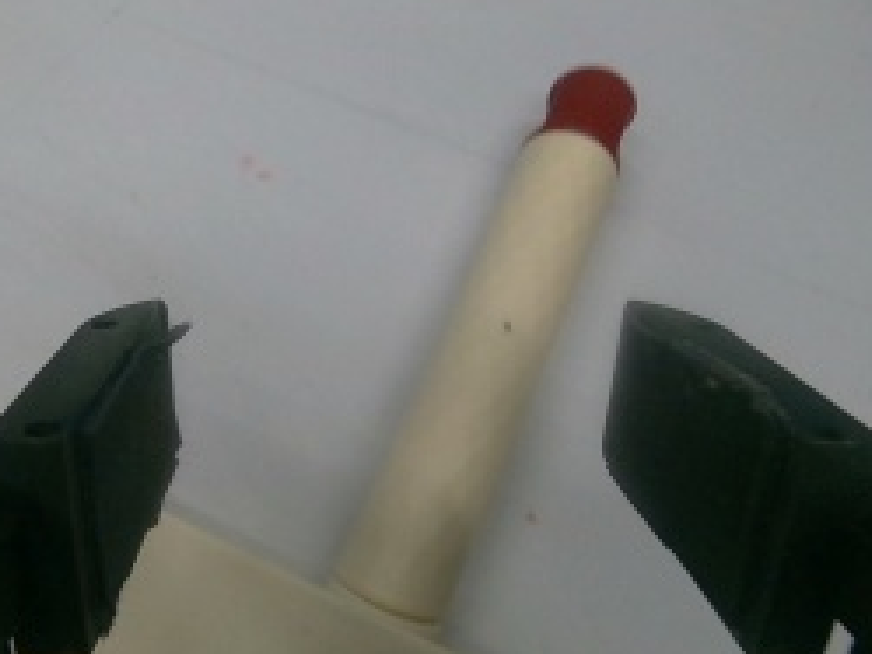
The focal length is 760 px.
required jaw opening for the handle = 21 millimeters
distance from camera to the handle = 154 millimeters
